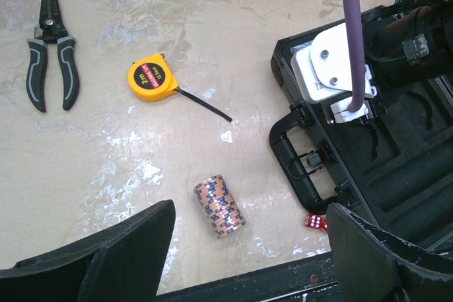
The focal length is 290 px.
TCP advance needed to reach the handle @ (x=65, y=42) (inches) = 11.4
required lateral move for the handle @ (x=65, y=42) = left
